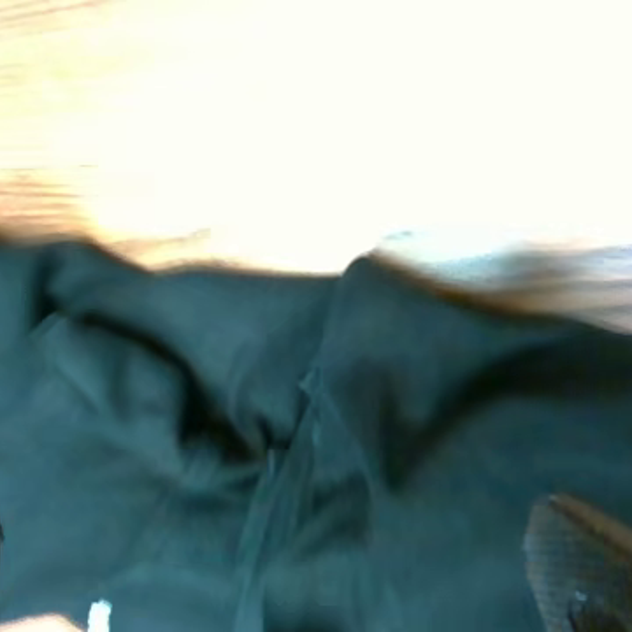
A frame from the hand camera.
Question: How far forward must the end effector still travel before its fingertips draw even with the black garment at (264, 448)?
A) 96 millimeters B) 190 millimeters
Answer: A)

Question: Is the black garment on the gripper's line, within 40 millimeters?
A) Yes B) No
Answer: B)

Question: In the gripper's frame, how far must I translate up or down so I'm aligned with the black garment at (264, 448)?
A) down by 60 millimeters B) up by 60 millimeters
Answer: A)

